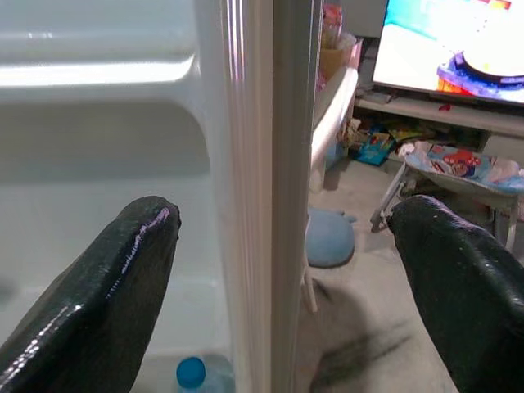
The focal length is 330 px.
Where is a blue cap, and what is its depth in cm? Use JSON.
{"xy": [190, 370], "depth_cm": 35.0}
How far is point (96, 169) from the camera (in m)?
0.228
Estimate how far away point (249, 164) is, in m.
0.162
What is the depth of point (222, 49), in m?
0.119
